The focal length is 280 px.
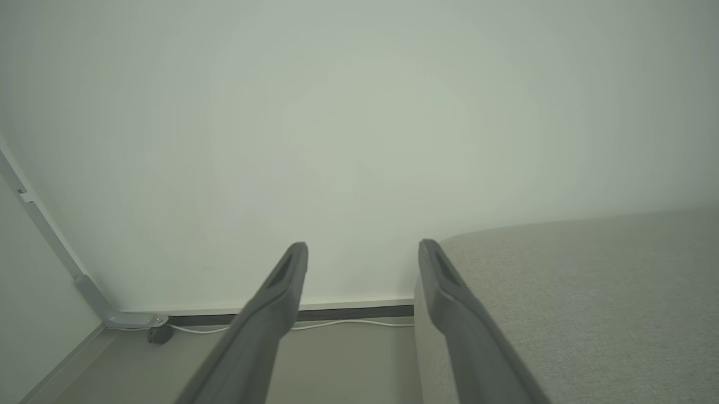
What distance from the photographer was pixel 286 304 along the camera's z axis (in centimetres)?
8.4

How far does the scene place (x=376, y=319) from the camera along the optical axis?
0.760 metres

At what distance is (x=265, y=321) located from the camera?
76mm

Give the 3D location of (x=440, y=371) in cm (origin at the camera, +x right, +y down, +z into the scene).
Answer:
(9.0, 18.3, 29.3)

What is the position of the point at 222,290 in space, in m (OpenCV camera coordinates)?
(-0.380, 0.255, 0.786)

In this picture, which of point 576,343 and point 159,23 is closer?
point 576,343

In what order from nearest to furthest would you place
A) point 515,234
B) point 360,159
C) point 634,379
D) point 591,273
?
point 634,379 < point 591,273 < point 515,234 < point 360,159

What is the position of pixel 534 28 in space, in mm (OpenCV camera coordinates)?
(293, -283, 440)

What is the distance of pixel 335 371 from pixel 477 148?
1.924ft

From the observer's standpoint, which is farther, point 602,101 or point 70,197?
point 70,197

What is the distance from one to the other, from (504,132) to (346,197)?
341mm

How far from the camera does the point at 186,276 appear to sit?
0.768 meters

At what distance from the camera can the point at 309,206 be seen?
63.6cm

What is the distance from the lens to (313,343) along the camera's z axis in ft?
2.361

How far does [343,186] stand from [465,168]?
0.847 feet

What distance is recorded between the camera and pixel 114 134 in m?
0.586

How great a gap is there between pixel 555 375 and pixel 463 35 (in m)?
0.484

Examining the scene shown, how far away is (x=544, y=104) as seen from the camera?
19.48 inches

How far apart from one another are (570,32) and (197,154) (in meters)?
0.737

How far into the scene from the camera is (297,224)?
26.09 inches

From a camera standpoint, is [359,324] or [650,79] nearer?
[650,79]

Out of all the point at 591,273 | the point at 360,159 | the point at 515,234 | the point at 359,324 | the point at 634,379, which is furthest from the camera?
the point at 359,324

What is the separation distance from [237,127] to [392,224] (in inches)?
15.43
